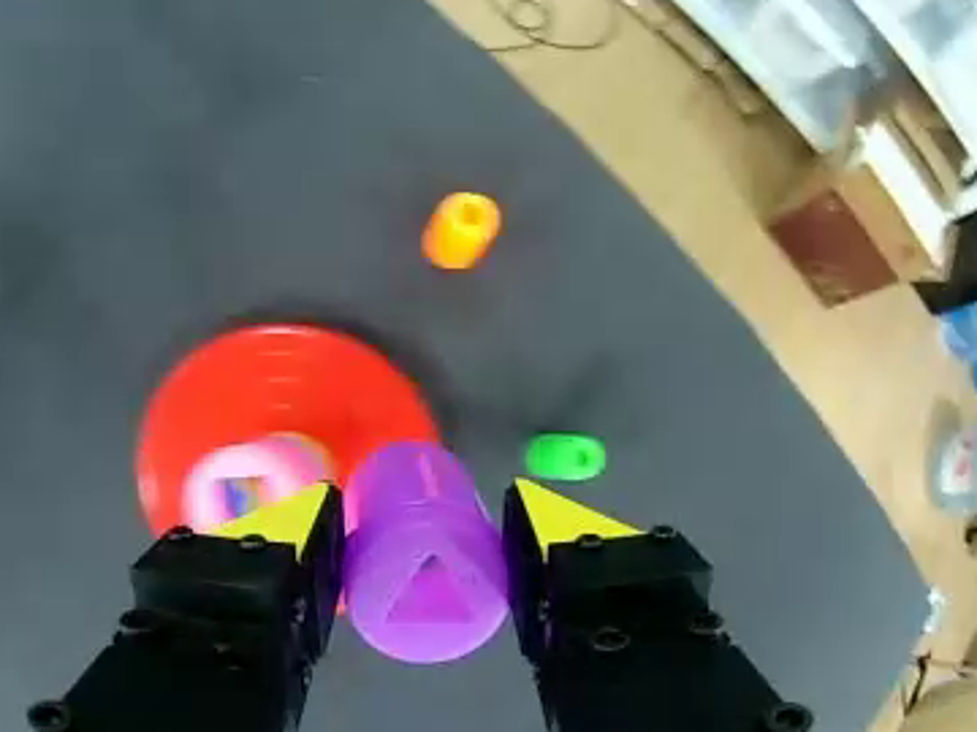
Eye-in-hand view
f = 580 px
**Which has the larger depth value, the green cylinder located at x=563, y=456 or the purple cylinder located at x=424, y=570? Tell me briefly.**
That would be the green cylinder.

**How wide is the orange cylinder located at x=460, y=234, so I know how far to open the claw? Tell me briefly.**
I'd estimate 1.5 in.

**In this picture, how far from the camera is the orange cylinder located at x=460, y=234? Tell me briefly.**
Maybe 12.5 in.

